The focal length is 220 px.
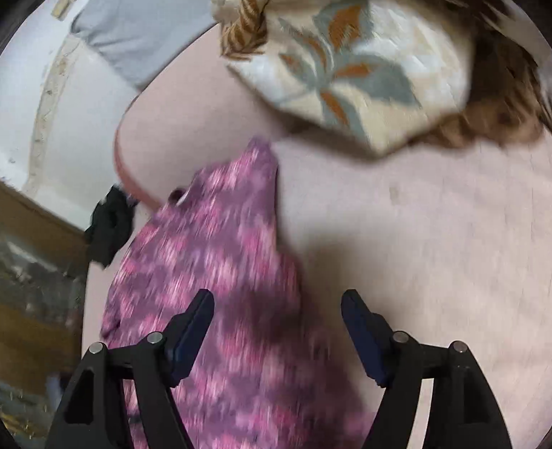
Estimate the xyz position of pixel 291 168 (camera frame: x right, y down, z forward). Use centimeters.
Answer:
(2.0, -7.2, 28.1)

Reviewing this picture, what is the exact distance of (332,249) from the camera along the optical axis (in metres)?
0.202

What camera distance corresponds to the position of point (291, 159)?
0.288 m

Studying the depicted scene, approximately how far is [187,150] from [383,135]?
327mm

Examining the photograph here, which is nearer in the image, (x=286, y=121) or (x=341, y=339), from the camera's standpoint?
(x=341, y=339)

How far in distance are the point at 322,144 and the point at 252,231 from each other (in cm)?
14.8

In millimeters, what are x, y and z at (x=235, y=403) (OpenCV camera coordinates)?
(-38, 163, 151)

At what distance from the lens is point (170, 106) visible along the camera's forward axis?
320 millimetres

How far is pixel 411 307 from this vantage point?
0.141 metres

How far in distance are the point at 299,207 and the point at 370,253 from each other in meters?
0.098

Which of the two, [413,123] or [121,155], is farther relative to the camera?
[121,155]

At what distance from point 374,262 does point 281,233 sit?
108 millimetres

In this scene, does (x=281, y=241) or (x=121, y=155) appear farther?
(x=121, y=155)

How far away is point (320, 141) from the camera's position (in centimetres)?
27.3

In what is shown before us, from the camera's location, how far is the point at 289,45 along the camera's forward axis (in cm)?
18.2

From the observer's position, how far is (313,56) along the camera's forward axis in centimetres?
17.1

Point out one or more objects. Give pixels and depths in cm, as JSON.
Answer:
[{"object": "pale pink bed", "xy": [441, 243], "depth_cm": 14.5}, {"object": "cream leaf-print cloth", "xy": [352, 71], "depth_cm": 14.9}]

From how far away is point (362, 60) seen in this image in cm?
13.6
